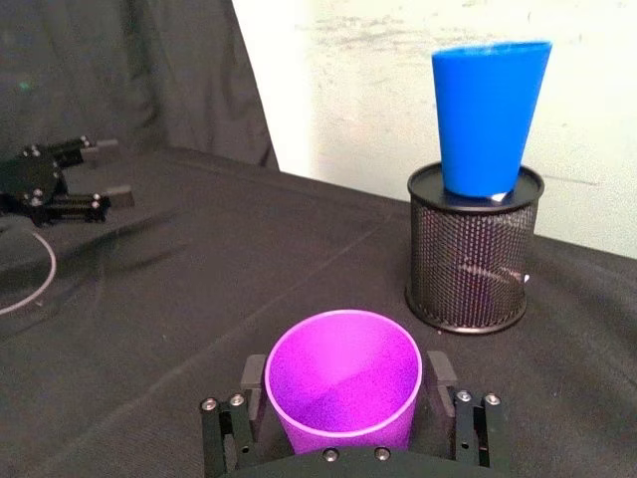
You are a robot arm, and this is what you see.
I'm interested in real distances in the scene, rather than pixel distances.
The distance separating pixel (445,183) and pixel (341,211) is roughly twenty-two centimetres.
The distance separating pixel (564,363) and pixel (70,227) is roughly fifty-six centimetres.
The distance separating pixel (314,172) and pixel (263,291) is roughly seventy centimetres.
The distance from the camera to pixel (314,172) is one hundred one centimetres.
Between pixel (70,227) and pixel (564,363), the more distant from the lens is pixel (70,227).
